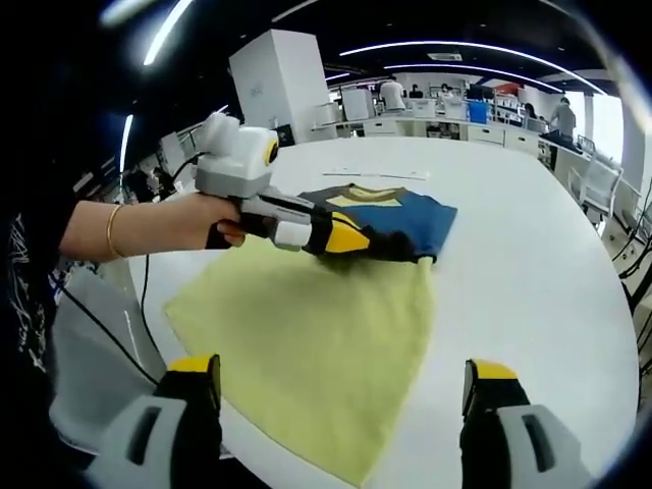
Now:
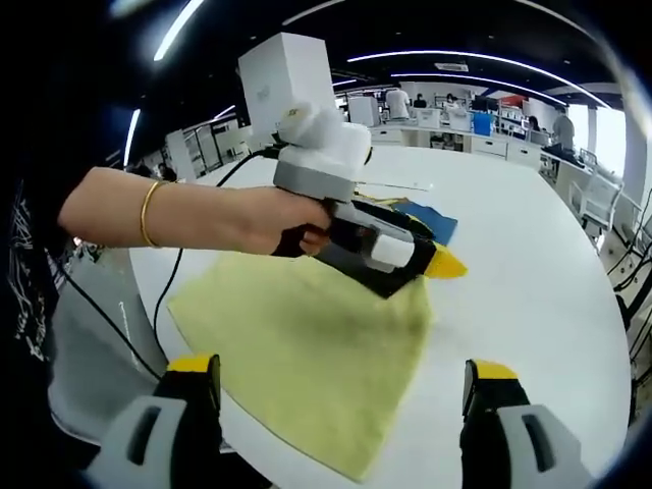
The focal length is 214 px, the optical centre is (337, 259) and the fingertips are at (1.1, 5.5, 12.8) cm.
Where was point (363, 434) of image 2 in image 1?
[363, 437]
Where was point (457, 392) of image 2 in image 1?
[458, 391]
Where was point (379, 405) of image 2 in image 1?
[379, 406]
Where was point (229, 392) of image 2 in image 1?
[227, 397]
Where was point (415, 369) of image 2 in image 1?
[416, 367]
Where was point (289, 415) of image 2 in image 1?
[287, 418]
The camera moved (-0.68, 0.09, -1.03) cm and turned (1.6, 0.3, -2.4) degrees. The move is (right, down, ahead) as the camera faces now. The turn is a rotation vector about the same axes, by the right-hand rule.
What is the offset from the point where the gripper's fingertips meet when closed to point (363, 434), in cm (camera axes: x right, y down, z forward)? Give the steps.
Match in image 1: (363, 437)
Lens distortion: too large to triangulate
Depth: about 12.5 cm
Right of the camera: about 2.0 cm
Down from the camera: about 13.8 cm
From the fingertips = (right, down, depth) - fingertips = (2.0, 13.8, 12.5) - (1.1, 5.5, 12.8) = (0.9, 8.3, -0.3) cm
Between the fingers? no
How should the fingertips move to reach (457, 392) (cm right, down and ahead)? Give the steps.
Match in image 1: (458, 391)
Lens distortion: significant, but it mostly cancels in the depth
Without the rotation = (458, 391) rotated by (-1.6, -0.3, 2.4) degrees = (453, 404)
Shift in y = 404 - 392 = 12 px
Pixels from centre = 404 - 259 = 145 px
Depth = (focal length * move down - pixels from centre * move ahead) / shift = (214 * 0.09 - 145 * (-1.03)) / 12 = (19.26 - (-149.35)) / 12 = 168.61 / 12 = 14.1 cm
Right of the camera: about 10.8 cm
Down from the camera: about 11.9 cm
From the fingertips = (right, down, depth) - fingertips = (10.8, 11.9, 14.1) - (1.1, 5.5, 12.8) = (9.7, 6.4, 1.3) cm
Between the fingers? no
